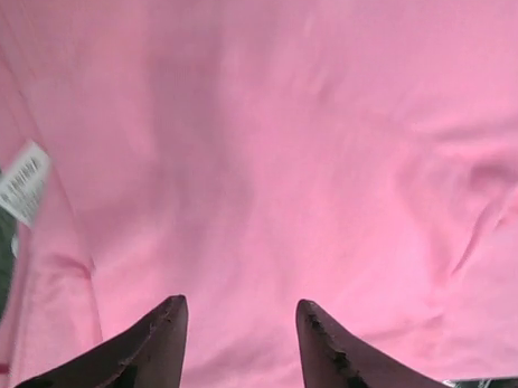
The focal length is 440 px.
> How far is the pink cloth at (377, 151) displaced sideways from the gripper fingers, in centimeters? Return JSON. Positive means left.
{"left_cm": -6}
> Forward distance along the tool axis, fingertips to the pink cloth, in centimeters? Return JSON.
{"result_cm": 8}
